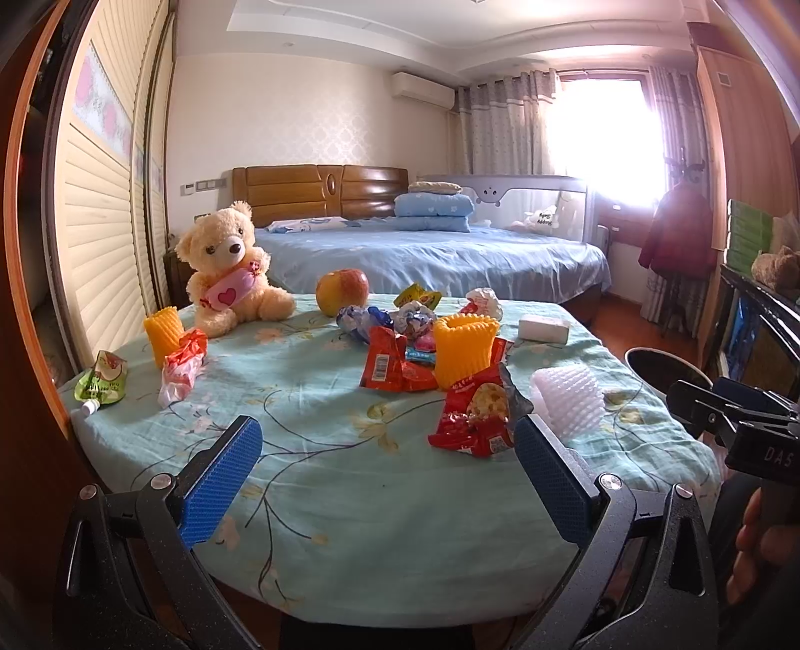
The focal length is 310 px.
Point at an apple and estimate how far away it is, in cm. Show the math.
Position in the image: (343, 287)
Endpoints: (316, 299), (367, 282)
Span in the image = √((367 - 316)² + (299 - 282)²) = 54 px
Physical span ≈ 9.2 cm
Depth = focal length × physical span / span in the image = 310 × 9.2 / 54 = 52.8 cm
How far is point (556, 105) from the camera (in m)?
2.022
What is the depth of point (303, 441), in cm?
24.7
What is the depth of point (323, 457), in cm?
23.0
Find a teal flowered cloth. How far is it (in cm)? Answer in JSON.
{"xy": [354, 522], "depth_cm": 17.6}
